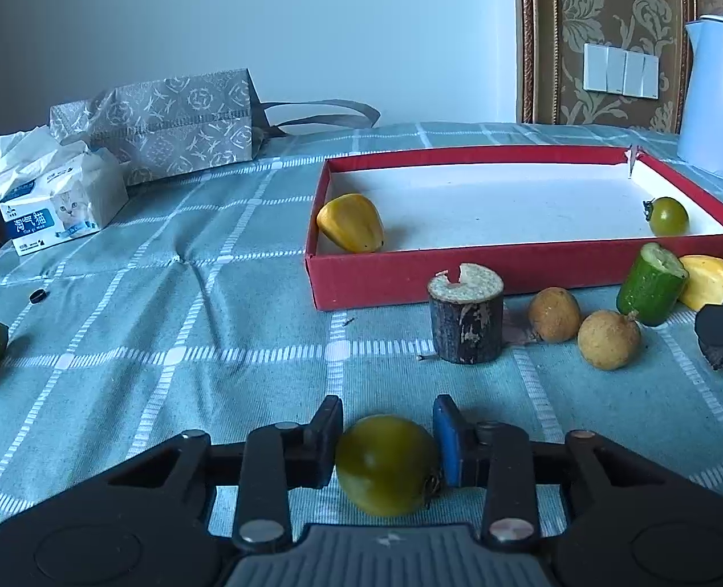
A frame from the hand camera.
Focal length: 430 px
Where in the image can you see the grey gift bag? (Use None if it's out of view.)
[165, 123]

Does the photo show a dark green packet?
No.

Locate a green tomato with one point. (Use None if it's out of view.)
[387, 465]

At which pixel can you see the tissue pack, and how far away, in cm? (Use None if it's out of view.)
[59, 198], 35.1 centimetres

